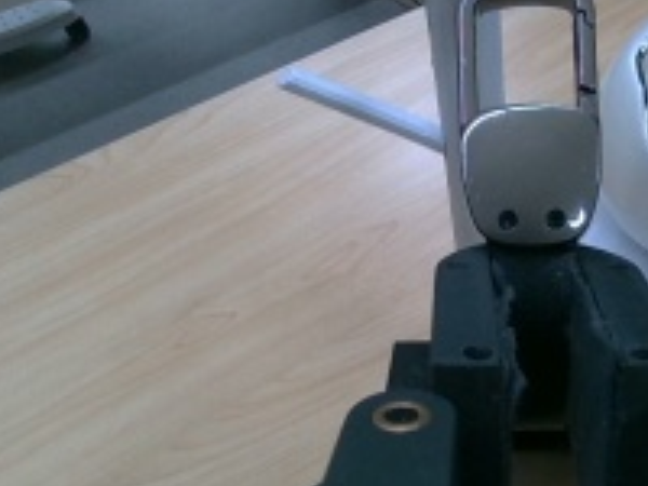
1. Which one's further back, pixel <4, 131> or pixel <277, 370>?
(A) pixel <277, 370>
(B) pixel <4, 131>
B
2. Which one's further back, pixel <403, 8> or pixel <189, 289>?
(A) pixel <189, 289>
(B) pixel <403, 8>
B
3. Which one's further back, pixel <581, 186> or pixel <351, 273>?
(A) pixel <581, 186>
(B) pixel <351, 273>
B
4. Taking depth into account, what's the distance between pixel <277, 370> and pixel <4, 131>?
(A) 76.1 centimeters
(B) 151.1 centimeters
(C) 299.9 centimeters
B
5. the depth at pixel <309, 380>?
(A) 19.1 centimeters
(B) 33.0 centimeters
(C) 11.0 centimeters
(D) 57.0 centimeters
B
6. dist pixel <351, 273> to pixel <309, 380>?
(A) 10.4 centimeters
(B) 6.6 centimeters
B
